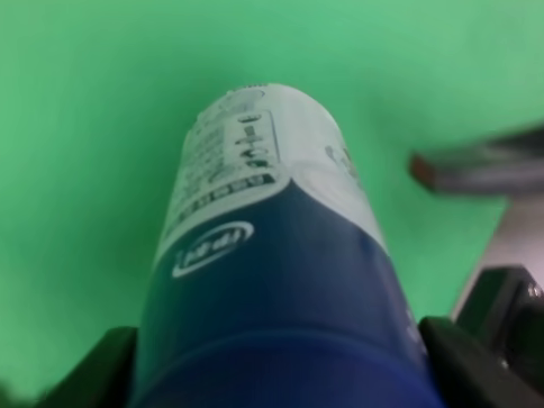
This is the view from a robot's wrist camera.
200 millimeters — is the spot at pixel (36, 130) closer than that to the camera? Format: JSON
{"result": false}
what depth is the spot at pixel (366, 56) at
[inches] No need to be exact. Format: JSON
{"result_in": 20}
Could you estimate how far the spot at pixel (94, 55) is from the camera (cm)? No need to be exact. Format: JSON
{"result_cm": 37}
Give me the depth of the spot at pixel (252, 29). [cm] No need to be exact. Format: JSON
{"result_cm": 43}
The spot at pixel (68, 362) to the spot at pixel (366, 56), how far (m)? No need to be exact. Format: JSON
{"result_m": 0.30}
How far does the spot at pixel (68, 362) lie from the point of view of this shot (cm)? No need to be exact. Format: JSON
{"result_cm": 34}
